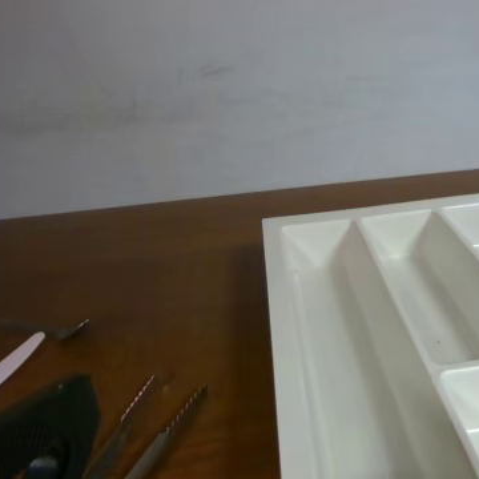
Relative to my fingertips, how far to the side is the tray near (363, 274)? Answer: The sideways correction needed to align the end effector with the tray near (363, 274) is 2.1 in right.
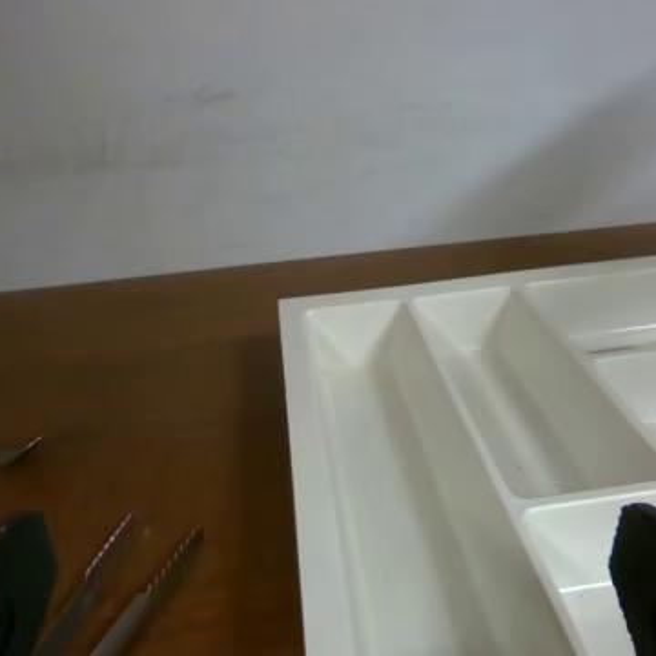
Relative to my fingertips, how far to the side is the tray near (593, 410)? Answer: The sideways correction needed to align the end effector with the tray near (593, 410) is 5.6 in right.
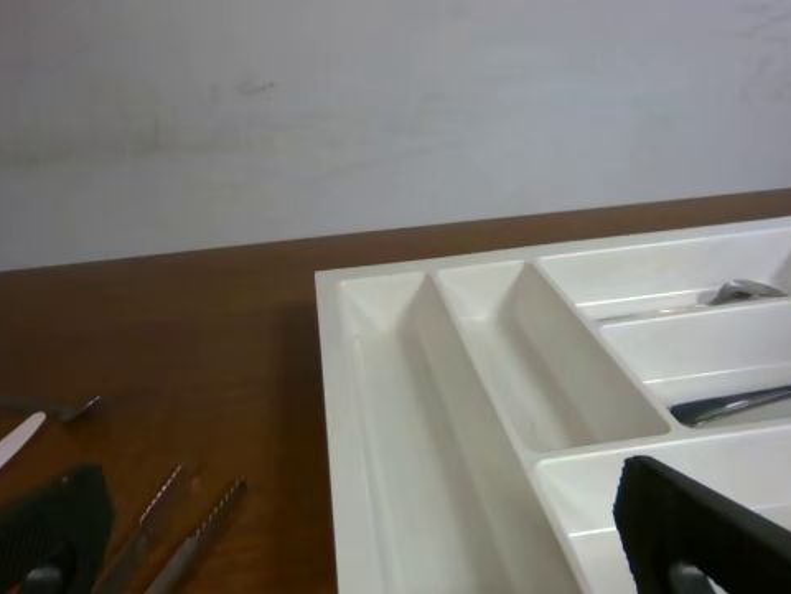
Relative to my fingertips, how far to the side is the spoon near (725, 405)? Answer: The sideways correction needed to align the end effector with the spoon near (725, 405) is 9.0 in right.
